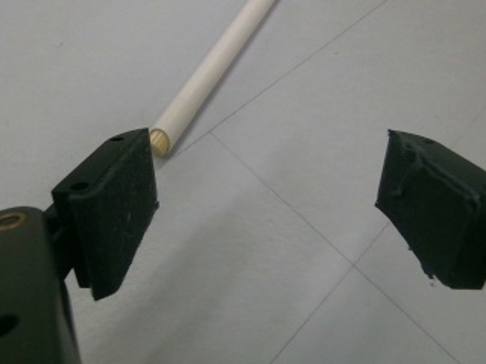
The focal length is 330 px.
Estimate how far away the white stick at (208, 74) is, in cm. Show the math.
True span ≈ 1.3 cm
Endpoints: (197, 67), (218, 82)
Apparent span = √((218 − 197)² + (82 − 67)²) = 26 px
Distance = focal length × true span / apparent span = 330 × 1.3 / 26 = 16.5 cm
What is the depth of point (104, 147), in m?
0.092
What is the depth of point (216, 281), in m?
0.133
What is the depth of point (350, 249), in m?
0.143
